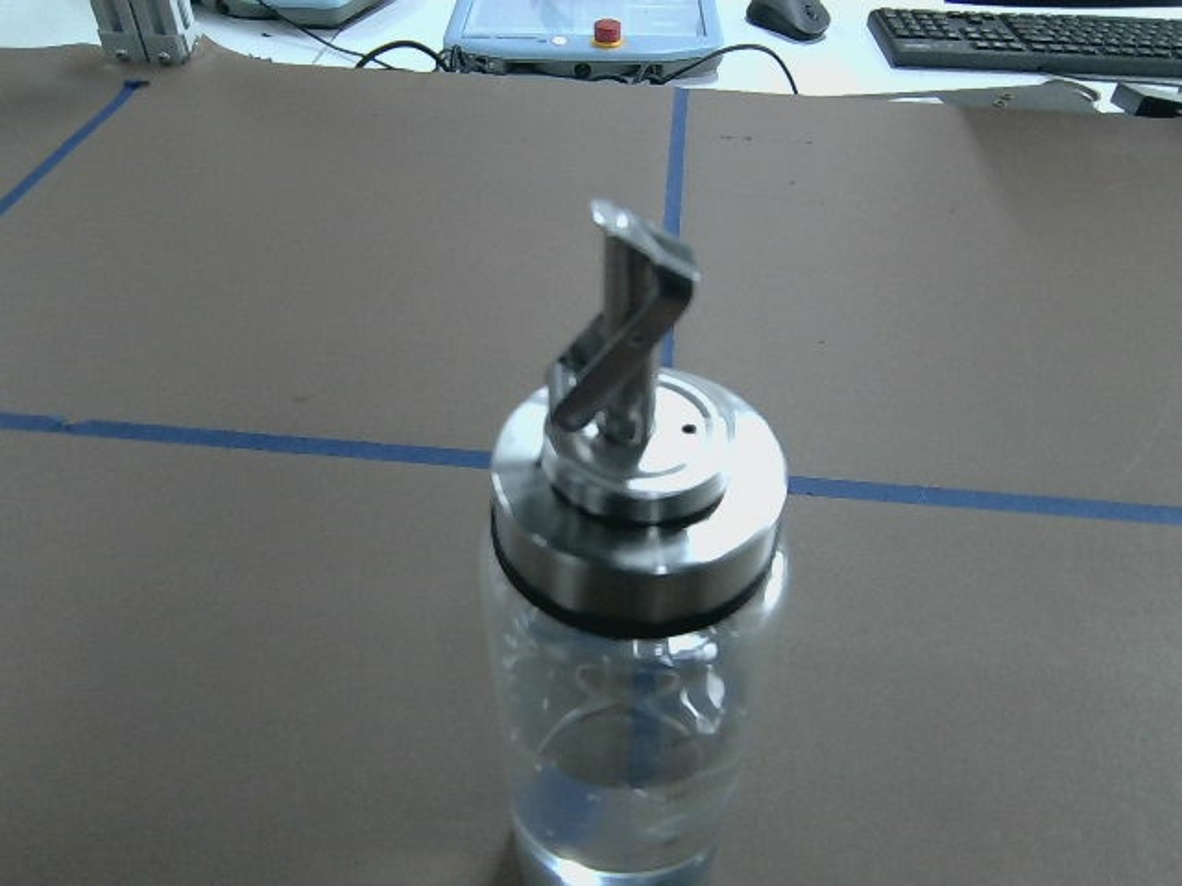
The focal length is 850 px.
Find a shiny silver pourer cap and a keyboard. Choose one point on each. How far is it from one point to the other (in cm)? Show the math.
Shiny silver pourer cap: at (641, 480), depth ≈ 13.5 cm
Keyboard: at (916, 37), depth ≈ 96.7 cm
Difference in the image plane ≈ 58.6 cm
Depth difference = 96.7 − 13.5 = 83.2 cm
Straight-line distance = √(difference in the image plane² + depth difference²) = √(58.6² + 83.2²) = 101.8 cm
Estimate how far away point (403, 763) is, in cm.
27.7
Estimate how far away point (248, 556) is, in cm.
33.4
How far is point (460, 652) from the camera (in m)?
0.306
